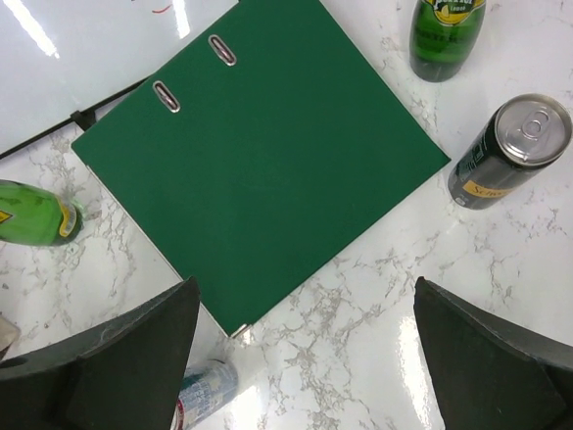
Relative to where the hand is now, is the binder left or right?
Left
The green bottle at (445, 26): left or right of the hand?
Right
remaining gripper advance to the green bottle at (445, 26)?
Approximately 296 mm
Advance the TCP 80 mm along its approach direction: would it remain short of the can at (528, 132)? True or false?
True
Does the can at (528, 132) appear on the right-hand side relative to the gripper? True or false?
True
